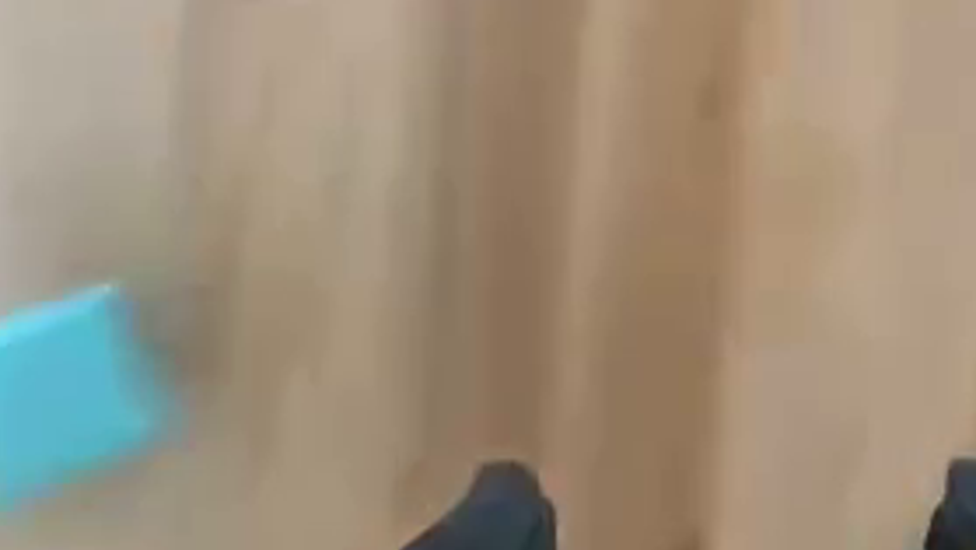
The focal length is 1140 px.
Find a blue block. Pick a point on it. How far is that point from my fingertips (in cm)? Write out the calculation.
Where the fingertips would meet: pixel (739, 524), depth ≈ 11.0 cm
Blue block: pixel (36, 397), depth ≈ 21.2 cm
Ahead = object depth − fingertip depth = 21.2 − 11.0 = 10.2 cm
Right of the fingertips ≈ -12.3 cm
Down from the fingertips ≈ -0.6 cm
Straight-line distance = √(ahead² + right² + down²) = √(10.2² + (-12.3)² + (-0.6)²) = 16.0 cm
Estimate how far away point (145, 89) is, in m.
0.222
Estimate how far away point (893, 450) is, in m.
0.316
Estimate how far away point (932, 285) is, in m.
0.318
